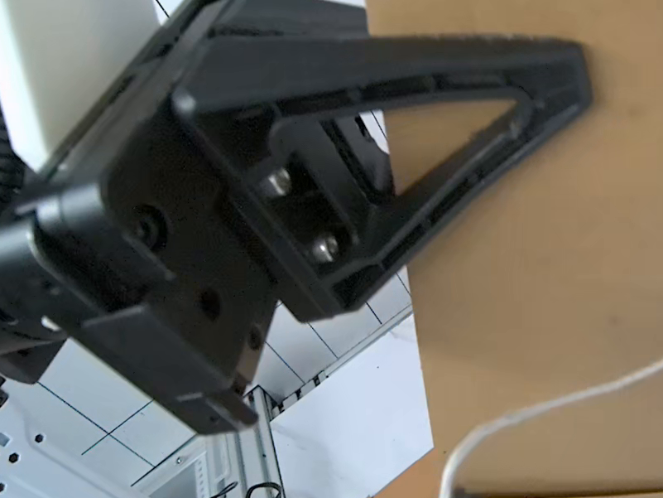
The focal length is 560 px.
Say which is nearer to the lens: point (176, 127) or point (492, 295).
(A) point (492, 295)
(B) point (176, 127)
-> (B) point (176, 127)
Determine whether point (424, 302) is positioned farther from the camera than point (242, 239).
(A) Yes
(B) No
-> (A) Yes
Guess how far point (598, 74) is from the lens.
(A) 2.0 inches
(B) 4.1 inches
(C) 1.0 inches
-> (B) 4.1 inches
Q: distance between point (492, 295) and point (459, 382)?
(A) 0.9 inches
(B) 1.7 inches
(C) 6.7 inches
(D) 3.4 inches
-> (B) 1.7 inches
Please verify whether the lens is less than 3 inches from point (459, 382).
(A) Yes
(B) No
-> (B) No
Quick check: how far is point (424, 302) from point (176, 127)?
(A) 3.2 inches
(B) 10.4 inches
(C) 5.7 inches
-> (A) 3.2 inches
Depth estimate for point (586, 342), please.
(A) 6.3 inches
(B) 10.6 inches
(C) 30.0 inches
(D) 17.8 inches
-> (A) 6.3 inches
